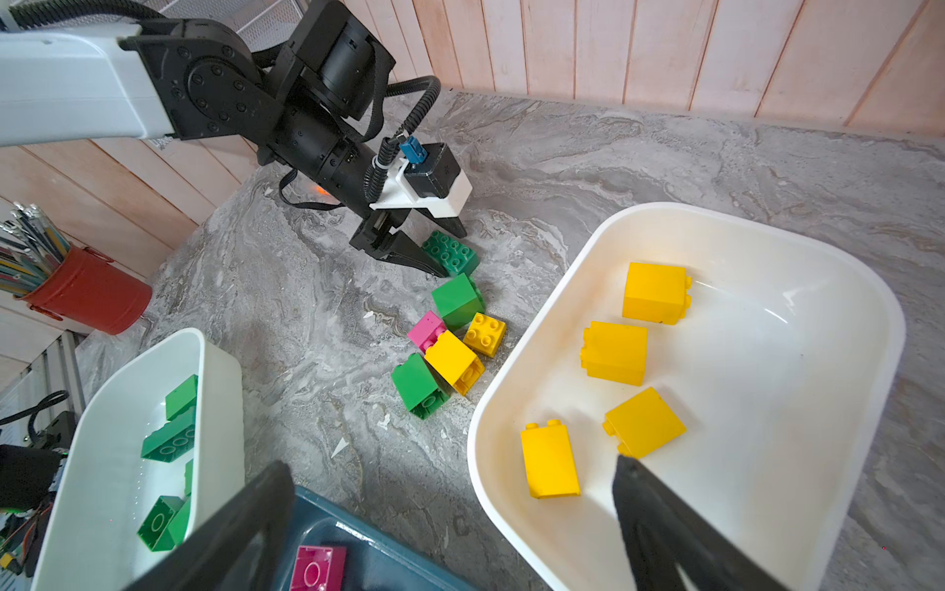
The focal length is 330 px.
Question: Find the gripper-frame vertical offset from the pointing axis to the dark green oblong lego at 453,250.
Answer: down: 4.0 cm

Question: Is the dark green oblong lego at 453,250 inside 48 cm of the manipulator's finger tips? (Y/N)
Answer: Y

